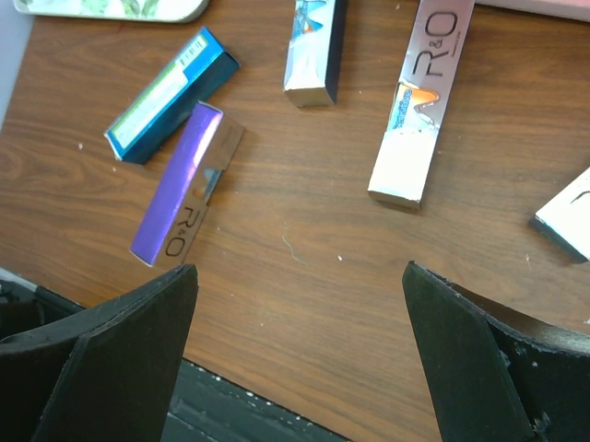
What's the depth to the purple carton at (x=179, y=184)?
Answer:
It's about 0.394 metres away.
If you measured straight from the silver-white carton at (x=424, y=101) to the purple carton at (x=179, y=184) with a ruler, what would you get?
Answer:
Estimated: 0.261 metres.
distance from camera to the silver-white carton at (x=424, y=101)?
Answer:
It's about 0.314 metres away.
